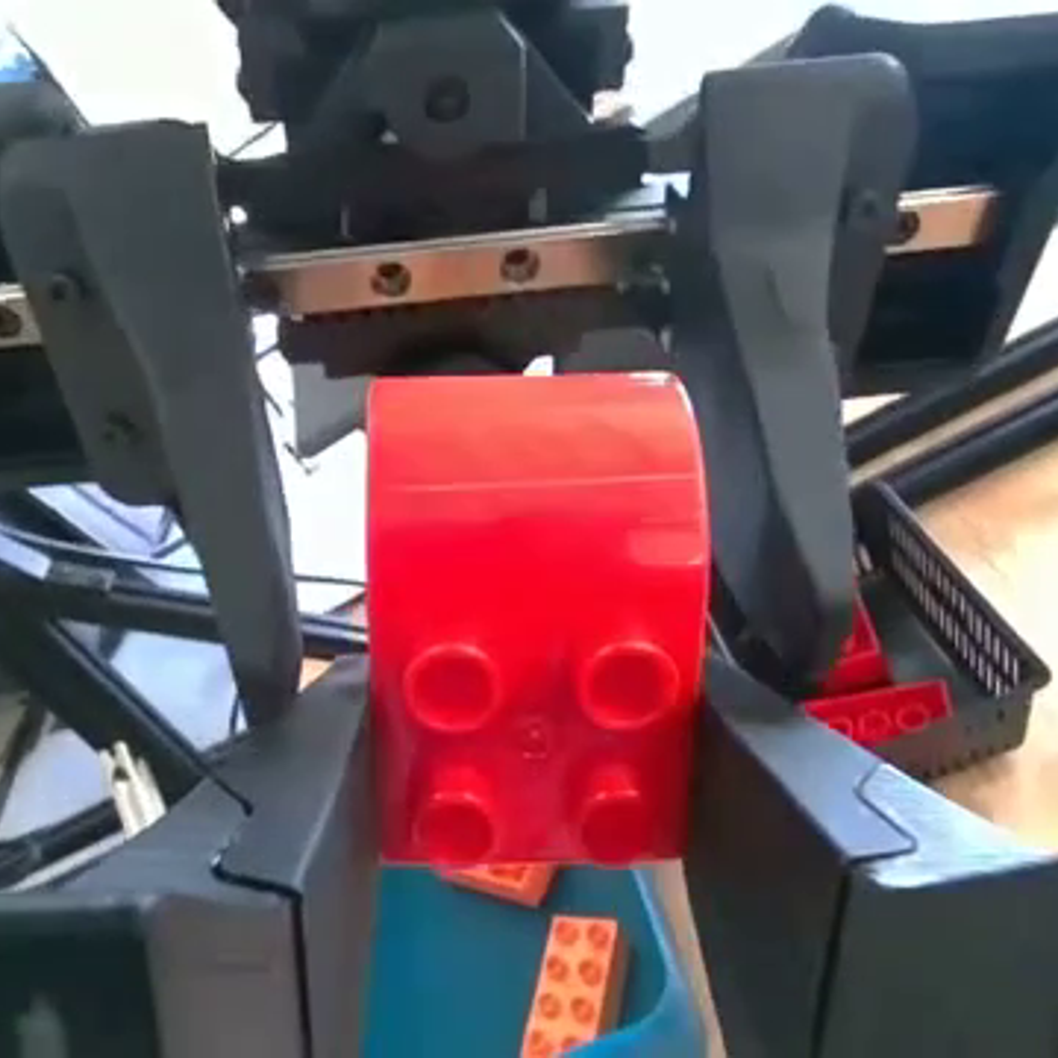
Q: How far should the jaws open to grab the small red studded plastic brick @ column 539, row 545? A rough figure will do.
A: 3 centimetres
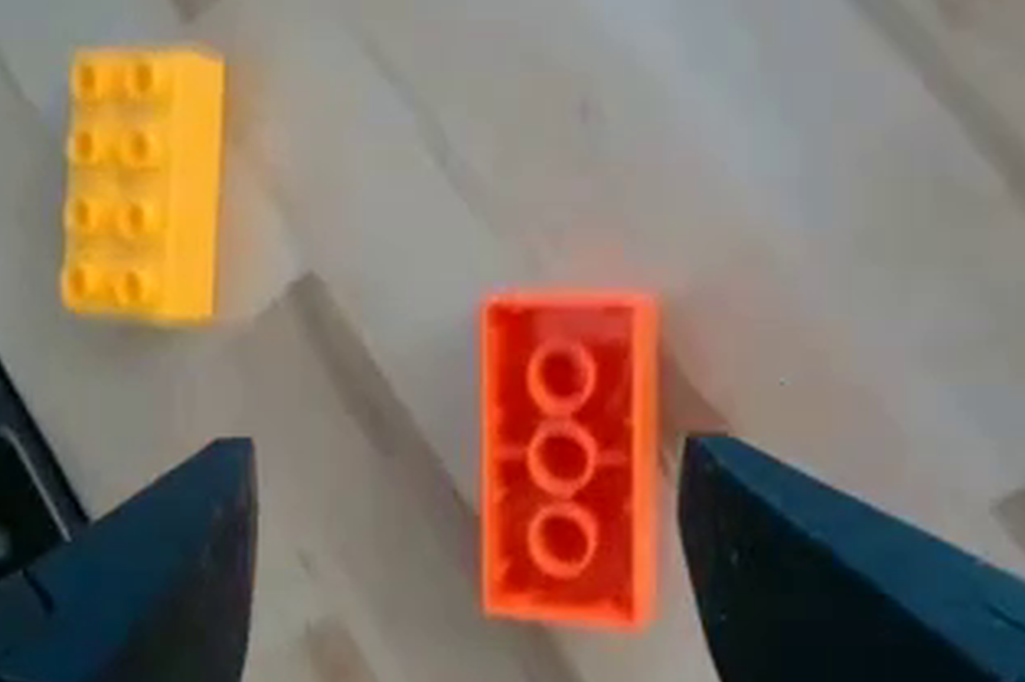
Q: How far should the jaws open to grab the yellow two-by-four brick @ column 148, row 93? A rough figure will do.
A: 3 centimetres
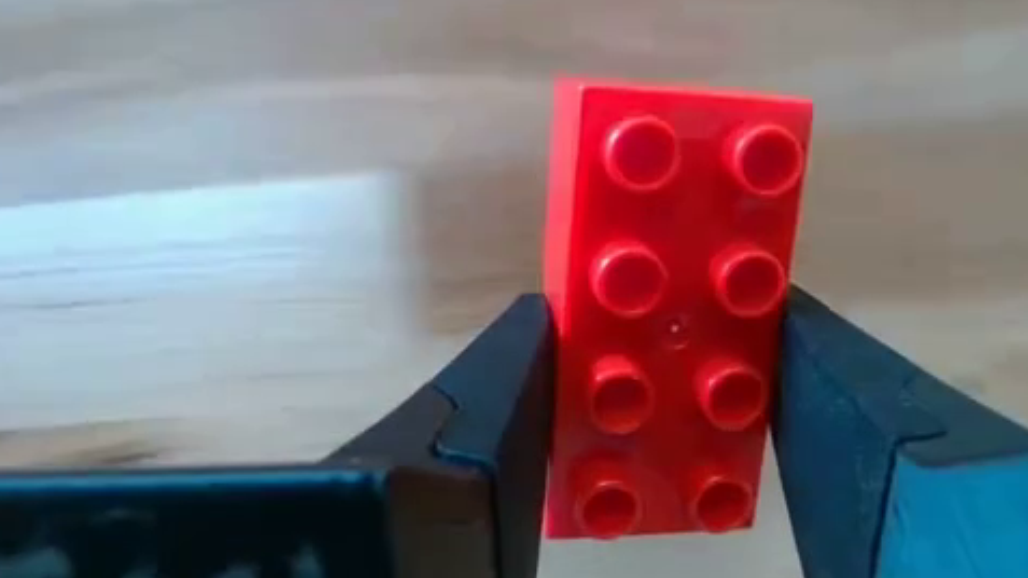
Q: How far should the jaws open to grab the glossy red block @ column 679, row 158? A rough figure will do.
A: 3 centimetres
